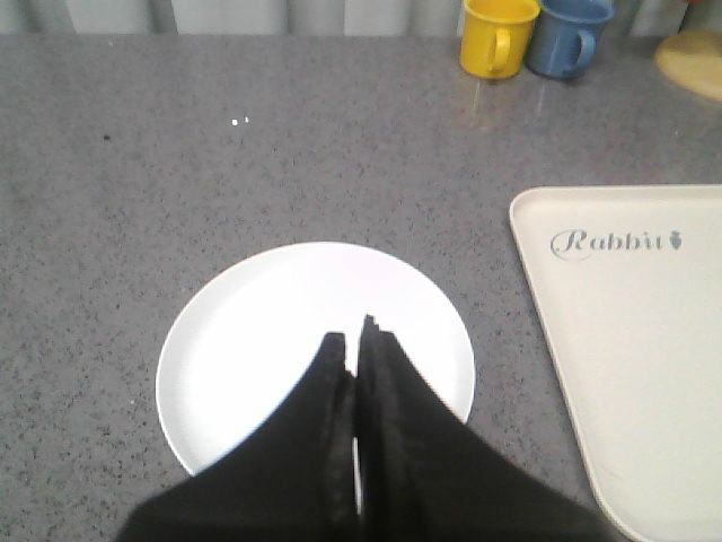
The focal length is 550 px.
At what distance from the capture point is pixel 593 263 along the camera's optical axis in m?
0.400

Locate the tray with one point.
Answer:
(643, 339)

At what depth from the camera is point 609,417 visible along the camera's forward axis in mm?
320

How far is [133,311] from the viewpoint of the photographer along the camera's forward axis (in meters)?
0.375

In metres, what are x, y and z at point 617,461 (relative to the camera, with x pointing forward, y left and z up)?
(0.303, -0.139, -0.117)

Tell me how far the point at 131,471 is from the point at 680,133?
0.521 m

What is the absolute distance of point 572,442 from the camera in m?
0.313

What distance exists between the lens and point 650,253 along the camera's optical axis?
40.5 cm

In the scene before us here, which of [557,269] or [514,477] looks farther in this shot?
[557,269]

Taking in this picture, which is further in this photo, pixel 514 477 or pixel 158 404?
pixel 158 404

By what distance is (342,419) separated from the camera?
91 mm

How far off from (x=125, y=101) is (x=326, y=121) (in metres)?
0.202

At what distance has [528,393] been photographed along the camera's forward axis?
1.094 feet

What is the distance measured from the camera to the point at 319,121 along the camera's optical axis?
1.732 ft

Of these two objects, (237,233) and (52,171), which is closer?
(237,233)

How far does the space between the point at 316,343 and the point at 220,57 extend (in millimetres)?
392

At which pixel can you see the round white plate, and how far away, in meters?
(271,328), 0.365 meters

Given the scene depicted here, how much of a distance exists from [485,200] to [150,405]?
0.288 meters

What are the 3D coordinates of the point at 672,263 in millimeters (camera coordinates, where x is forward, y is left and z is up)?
(397, -221, -13)
